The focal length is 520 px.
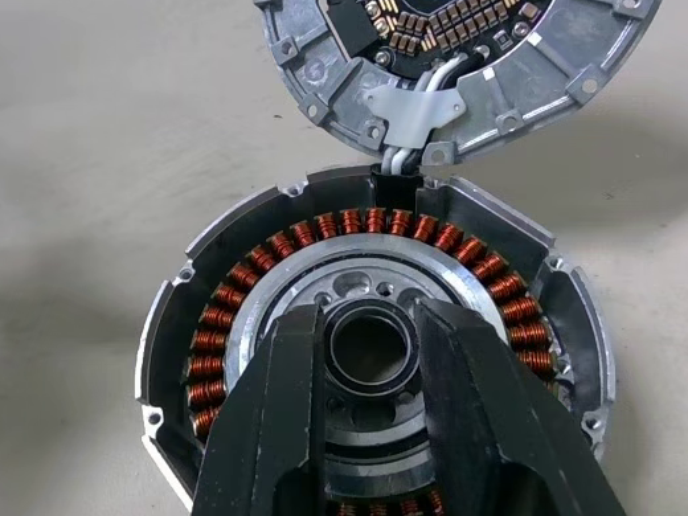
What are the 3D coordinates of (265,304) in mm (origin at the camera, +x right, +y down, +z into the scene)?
(-16, 10, 107)

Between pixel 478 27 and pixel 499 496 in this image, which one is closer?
pixel 499 496

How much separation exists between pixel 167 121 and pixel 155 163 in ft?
0.070

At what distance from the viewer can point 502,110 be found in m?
0.111

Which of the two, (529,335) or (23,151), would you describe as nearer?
(529,335)

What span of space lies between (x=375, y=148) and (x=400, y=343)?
0.044 metres

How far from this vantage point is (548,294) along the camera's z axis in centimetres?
10.9

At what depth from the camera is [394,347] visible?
0.112 m

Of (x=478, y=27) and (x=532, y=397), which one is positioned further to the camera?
(x=478, y=27)

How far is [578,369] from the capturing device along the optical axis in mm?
105

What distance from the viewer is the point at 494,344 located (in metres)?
0.081

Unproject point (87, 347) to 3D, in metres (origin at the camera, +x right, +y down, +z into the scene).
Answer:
(-0.073, 0.025, 0.143)

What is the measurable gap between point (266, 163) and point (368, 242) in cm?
7.5

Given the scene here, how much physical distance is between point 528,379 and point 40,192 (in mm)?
174

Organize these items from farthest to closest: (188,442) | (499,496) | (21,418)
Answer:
1. (21,418)
2. (188,442)
3. (499,496)

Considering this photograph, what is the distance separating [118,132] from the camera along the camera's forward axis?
19.0 cm

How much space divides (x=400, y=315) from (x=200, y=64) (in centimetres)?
15.1

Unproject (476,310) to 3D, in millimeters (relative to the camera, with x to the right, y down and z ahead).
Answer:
(26, 10, 104)

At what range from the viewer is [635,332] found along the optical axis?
13.2cm

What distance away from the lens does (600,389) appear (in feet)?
0.332

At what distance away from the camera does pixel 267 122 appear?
0.185 metres

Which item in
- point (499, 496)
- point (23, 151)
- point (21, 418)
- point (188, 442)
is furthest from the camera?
point (23, 151)

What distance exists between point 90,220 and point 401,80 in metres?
0.114
